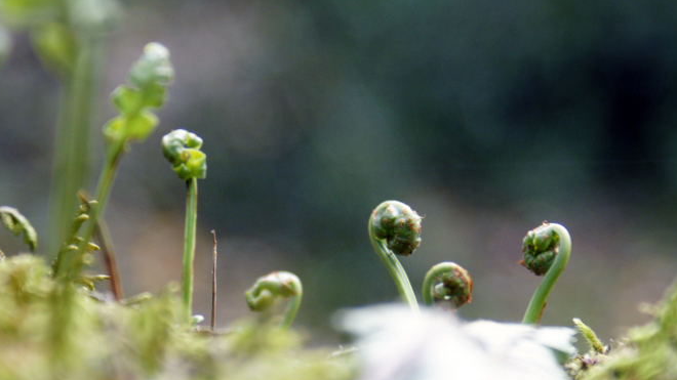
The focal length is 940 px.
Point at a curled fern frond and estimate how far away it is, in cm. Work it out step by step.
Location: (395, 242)
Edges: (389, 201), (410, 307)
Apparent size = √((410 − 389)² + (307 − 201)²) = 108 px
Actual size ≈ 2.0 cm
Distance = focal length × actual size / apparent size = 940 × 2.0 / 108 = 17.4 cm
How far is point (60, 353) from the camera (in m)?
0.11
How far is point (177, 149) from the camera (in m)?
0.17
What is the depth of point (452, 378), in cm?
10.8
